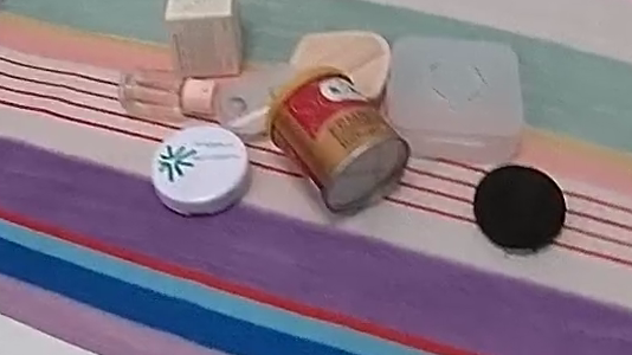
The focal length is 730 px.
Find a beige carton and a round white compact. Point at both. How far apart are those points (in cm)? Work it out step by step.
Beige carton: at (201, 19), depth: about 43.7 cm
Round white compact: at (201, 173), depth: about 41.0 cm
Offset across the image: about 9.7 cm
Depth offset = 43.7 - 41.0 = 2.7 cm
Total distance = sqrt(offset across the image^2 + depth offset^2) = sqrt(9.7^2 + 2.7^2) = 10.1 cm
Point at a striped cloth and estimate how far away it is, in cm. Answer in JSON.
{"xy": [405, 295], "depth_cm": 37.5}
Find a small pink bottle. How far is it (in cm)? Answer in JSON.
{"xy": [169, 94], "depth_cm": 45.3}
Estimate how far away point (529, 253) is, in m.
0.384
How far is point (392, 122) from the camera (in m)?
0.414
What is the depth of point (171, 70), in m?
0.482
